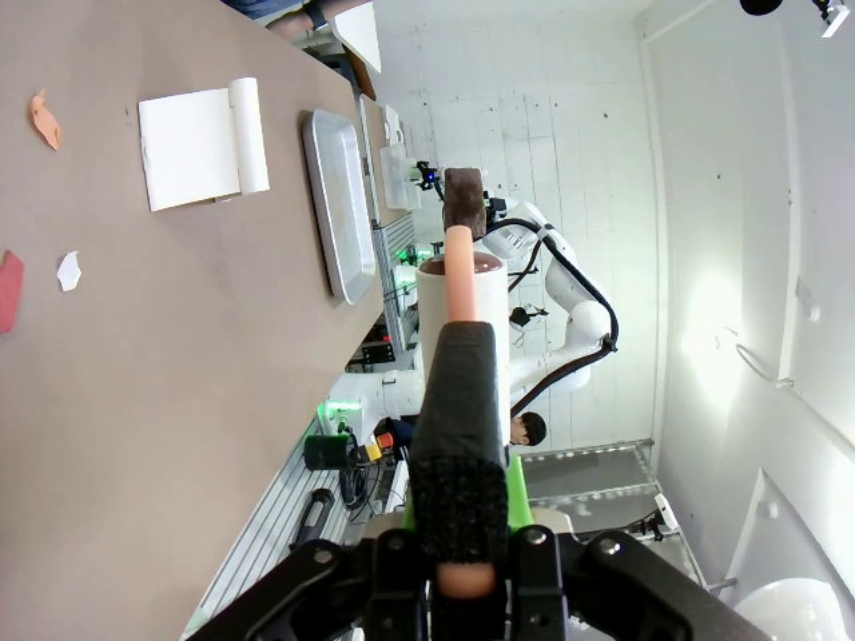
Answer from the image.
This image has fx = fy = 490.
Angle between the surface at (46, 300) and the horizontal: 0 degrees
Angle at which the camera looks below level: 7 degrees
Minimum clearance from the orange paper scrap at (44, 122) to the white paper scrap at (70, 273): 7.6 centimetres
